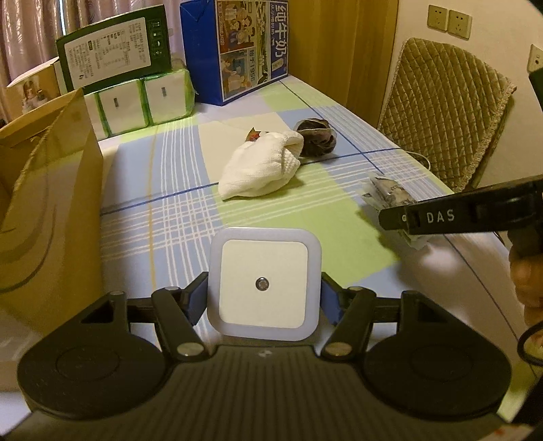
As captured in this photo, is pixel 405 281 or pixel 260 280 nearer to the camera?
pixel 260 280

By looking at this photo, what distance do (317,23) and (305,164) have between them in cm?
56.7

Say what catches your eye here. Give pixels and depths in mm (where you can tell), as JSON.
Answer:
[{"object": "brown paper bag", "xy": [44, 210]}, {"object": "white square night light", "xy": [264, 287], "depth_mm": 130}, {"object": "green box", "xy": [115, 48], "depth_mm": 297}]

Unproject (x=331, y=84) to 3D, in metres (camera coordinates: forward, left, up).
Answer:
(0.748, -0.221, 0.438)

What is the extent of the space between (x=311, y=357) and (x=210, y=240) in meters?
0.192

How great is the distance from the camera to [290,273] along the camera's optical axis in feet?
0.427

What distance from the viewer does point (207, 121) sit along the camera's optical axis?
419 millimetres

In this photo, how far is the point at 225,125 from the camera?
0.407 m

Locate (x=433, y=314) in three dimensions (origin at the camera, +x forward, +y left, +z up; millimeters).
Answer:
(70, -60, -35)

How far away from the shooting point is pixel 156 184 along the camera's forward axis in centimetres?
29.9

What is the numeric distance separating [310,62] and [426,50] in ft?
1.293

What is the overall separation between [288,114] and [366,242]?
0.975 ft

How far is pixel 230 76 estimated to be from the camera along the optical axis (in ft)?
1.460

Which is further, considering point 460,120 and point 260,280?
point 460,120

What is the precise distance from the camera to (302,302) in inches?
4.96

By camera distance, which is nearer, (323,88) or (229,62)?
(229,62)

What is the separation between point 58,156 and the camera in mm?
158

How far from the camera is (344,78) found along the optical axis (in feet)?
2.467
